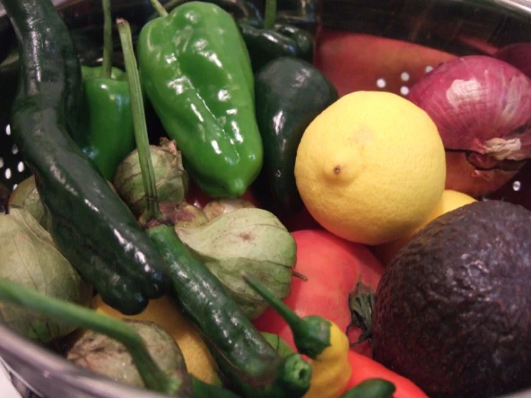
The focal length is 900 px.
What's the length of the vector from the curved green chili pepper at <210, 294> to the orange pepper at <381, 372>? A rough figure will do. roughly 3 inches
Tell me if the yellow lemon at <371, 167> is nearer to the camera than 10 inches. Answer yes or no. no
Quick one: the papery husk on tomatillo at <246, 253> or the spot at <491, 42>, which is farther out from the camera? the spot at <491, 42>
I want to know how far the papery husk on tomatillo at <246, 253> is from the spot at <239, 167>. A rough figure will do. roughly 2 inches
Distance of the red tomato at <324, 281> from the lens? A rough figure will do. roughly 15 inches
